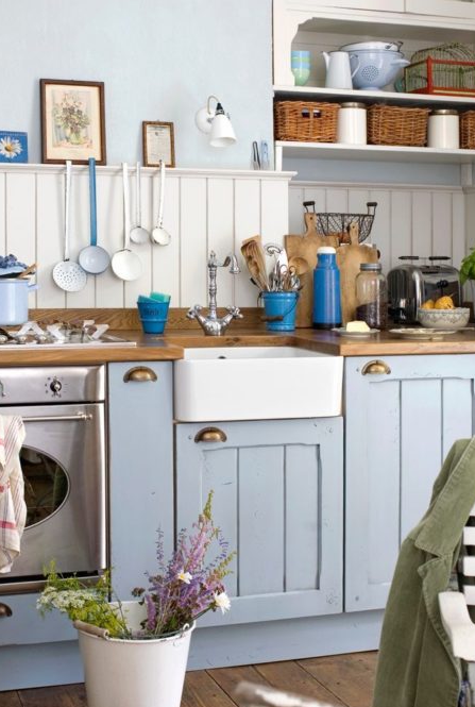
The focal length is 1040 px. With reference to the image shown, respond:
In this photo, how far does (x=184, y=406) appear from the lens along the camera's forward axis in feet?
9.09

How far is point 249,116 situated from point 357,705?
191 cm

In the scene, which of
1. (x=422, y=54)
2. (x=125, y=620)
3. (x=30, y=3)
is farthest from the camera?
(x=422, y=54)

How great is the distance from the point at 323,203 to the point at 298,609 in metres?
1.59

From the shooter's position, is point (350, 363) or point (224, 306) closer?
point (350, 363)

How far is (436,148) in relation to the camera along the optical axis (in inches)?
147

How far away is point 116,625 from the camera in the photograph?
2.41 m

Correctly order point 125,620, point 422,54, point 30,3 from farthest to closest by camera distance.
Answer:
point 422,54 → point 30,3 → point 125,620

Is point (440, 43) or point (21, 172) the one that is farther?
point (440, 43)

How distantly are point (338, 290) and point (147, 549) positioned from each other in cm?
117

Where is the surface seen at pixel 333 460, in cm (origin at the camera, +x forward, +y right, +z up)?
(291, 27, -30)

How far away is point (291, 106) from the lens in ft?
11.6

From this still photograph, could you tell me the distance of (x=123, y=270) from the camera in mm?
3368

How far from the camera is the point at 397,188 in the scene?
3.97 m

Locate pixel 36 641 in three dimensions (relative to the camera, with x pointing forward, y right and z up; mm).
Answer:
(2692, -518, -740)

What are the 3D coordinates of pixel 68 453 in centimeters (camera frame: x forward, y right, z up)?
(268, -44, -26)

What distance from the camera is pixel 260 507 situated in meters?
2.86

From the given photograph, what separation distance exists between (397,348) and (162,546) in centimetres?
85

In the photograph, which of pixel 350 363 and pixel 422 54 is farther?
pixel 422 54

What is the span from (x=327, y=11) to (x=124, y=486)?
1822 millimetres

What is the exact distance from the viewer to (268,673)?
9.37 feet

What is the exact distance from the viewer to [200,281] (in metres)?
3.50

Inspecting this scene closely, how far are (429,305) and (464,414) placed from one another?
0.56 meters
